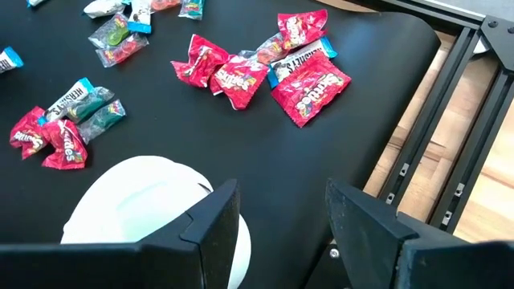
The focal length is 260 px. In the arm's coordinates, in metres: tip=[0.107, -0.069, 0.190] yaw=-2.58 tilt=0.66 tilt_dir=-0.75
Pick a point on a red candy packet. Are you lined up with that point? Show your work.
Red candy packet: at (309, 88)
Where the gripper would land if lowered straight down: (304, 205)
Gap right in the image ~ 0.012 m
Gap up in the image ~ 0.139 m
Image right, in the arm's axes = (cos(yaw), sin(yaw)) = (cos(-2.58), sin(-2.58)) = (-0.846, -0.533)
Image up, in the arm's axes = (-sin(yaw), cos(yaw)) = (0.533, -0.846)
Move = gap right * image right + gap up * image up = 0.012 * (-0.846, -0.533) + 0.139 * (0.533, -0.846) = (0.064, -0.124) m
Target = tip + move = (0.107, -0.069) + (0.064, -0.124) = (0.171, -0.193) m
Length of the move = sqrt(0.064**2 + (-0.124)**2) = 0.140 m
Lined up (within 0.02 m)? 0.140 >= 0.02, so no
